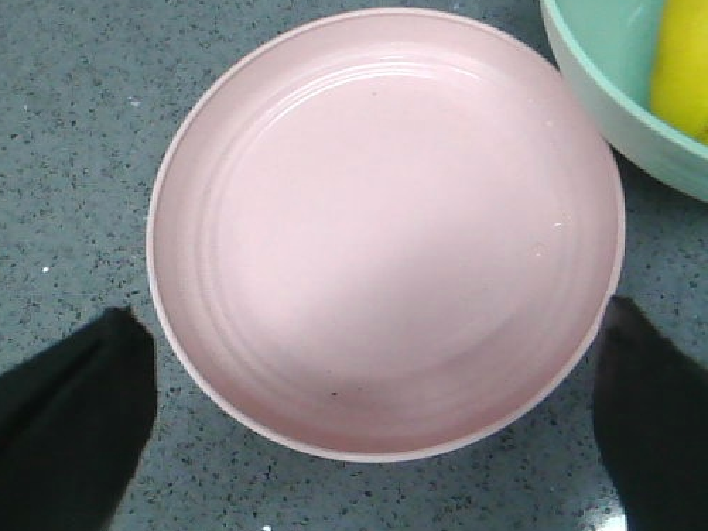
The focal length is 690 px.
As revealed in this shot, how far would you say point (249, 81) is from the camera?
32.1cm

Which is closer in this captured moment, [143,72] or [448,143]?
[448,143]

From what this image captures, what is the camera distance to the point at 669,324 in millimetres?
278

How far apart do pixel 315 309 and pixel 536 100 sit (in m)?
0.133

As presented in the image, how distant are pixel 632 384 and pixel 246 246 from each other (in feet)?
0.776

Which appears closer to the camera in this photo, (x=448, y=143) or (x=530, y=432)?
(x=530, y=432)

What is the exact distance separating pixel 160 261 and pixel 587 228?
0.583 ft

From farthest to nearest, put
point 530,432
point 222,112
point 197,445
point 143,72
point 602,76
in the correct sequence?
point 143,72, point 222,112, point 197,445, point 530,432, point 602,76

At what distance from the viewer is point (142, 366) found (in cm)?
10.0

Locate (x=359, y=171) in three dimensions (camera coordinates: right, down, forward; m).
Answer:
(0.003, -0.043, 0.316)

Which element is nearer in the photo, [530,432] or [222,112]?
[530,432]

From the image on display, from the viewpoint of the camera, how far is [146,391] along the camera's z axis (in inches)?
4.03

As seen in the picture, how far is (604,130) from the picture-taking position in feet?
0.781

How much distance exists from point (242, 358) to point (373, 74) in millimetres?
145

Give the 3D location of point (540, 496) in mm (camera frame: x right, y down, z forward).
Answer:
(71, 88, 269)

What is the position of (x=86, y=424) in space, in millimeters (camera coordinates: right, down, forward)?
(-31, 19, 86)

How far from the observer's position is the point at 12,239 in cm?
34.3

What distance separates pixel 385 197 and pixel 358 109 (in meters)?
0.047

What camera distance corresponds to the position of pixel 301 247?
0.311 metres

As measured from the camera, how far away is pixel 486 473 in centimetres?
27.4

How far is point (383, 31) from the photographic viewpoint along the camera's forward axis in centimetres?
31.9

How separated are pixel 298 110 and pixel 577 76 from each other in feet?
0.476

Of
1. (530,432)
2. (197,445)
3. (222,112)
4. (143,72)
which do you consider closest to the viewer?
(530,432)
